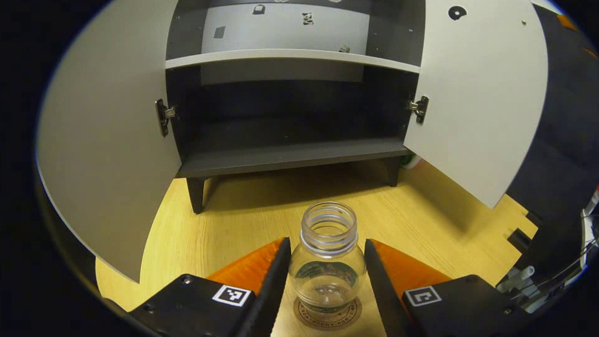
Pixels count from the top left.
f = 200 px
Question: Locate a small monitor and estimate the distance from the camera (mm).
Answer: Not in frame.

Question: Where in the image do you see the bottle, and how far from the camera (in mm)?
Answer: (329, 262), 116 mm

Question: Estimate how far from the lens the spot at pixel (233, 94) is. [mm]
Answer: 469

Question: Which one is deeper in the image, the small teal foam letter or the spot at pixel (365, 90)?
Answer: Small teal foam letter not found.

